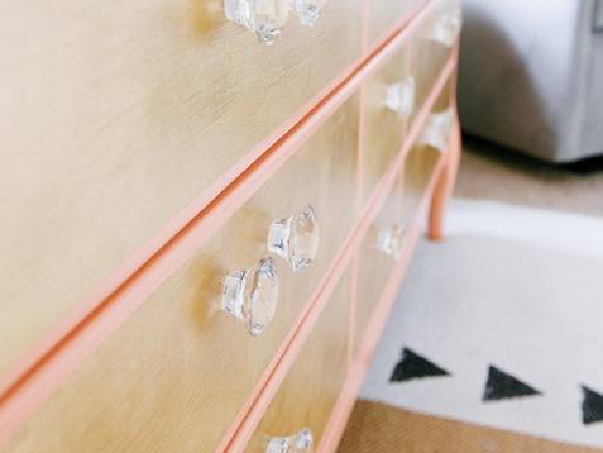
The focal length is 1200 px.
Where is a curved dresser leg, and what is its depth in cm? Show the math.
Position in the image: (444, 185)
Edge pixels: (431, 239), (456, 117)
Size in the image = sqrt((456 - 431)^2 + (239 - 117)^2) = 125 px
True size: about 21.3 cm
Depth = focal length * true size / size in the image = 1200 * 21.3 / 125 = 204.5 cm
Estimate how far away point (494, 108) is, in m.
2.409
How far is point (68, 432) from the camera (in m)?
0.890
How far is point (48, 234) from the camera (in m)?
0.861
